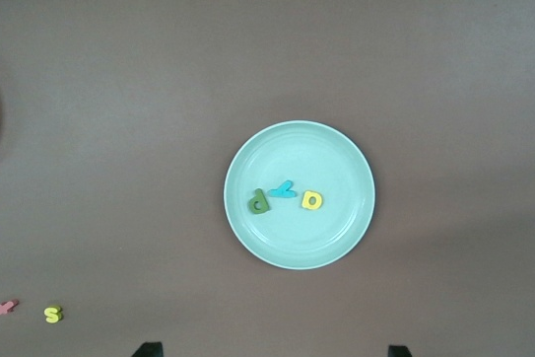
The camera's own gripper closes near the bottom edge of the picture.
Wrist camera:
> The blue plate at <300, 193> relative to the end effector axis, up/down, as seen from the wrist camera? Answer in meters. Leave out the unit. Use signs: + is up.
+0.046
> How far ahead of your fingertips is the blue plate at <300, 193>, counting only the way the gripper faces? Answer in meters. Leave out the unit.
0.367
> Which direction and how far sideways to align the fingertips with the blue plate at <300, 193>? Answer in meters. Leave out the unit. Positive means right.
+0.009
